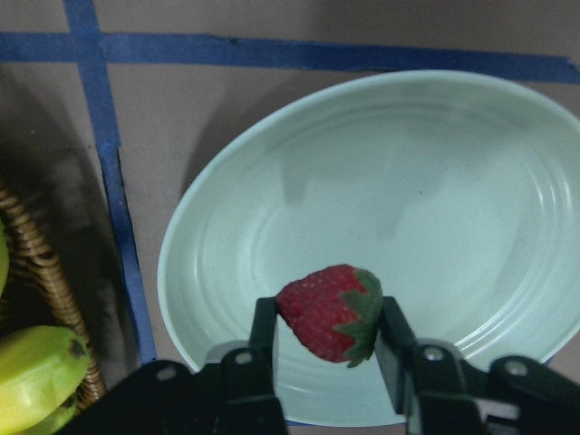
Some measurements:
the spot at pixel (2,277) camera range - 5.4 inches
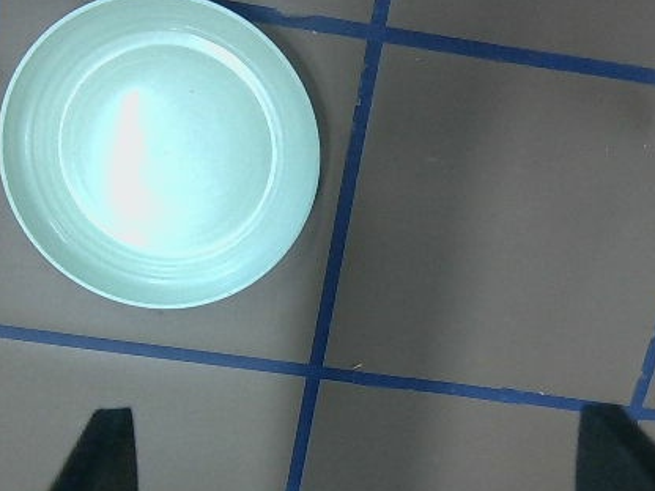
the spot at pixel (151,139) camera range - 18.2 inches
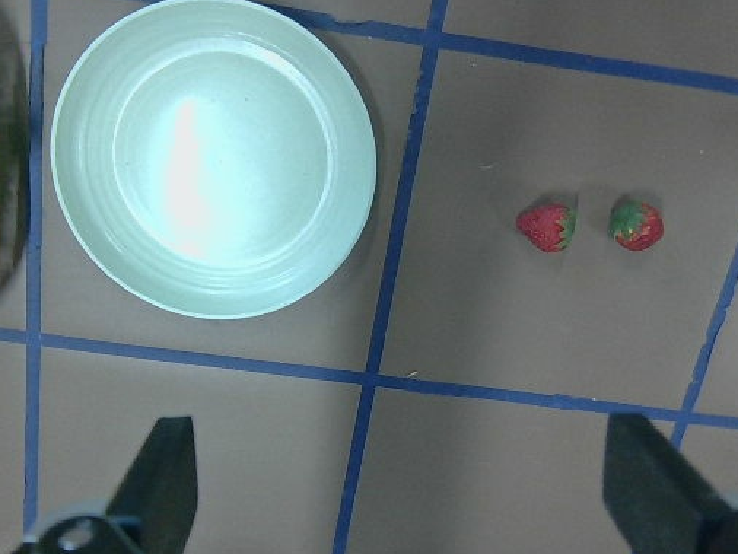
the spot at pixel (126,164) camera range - 16.6 inches
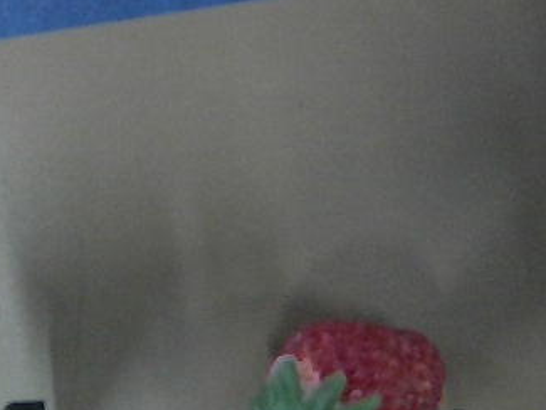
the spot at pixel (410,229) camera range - 6.4 inches
